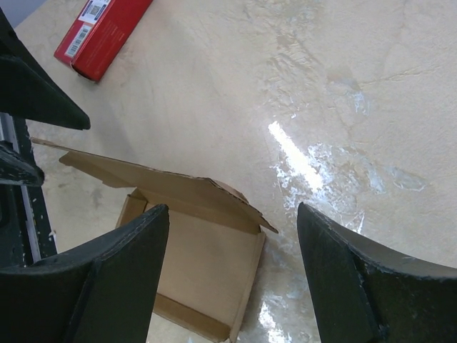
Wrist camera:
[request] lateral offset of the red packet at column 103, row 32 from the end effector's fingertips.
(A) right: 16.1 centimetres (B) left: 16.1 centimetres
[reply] (B) left: 16.1 centimetres
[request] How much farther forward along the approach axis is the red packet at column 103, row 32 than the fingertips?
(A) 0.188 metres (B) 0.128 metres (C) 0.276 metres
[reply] (C) 0.276 metres
